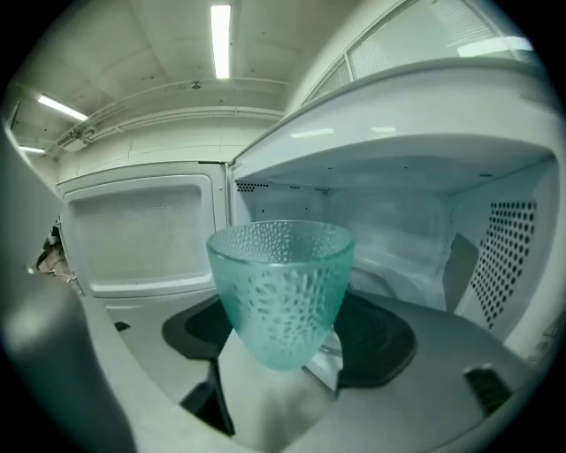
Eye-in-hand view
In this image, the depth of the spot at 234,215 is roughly 8.4 inches.
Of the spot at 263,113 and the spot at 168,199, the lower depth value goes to the spot at 168,199.
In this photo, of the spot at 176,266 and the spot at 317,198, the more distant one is the spot at 317,198.
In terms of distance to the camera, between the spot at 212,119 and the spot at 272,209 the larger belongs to the spot at 212,119.
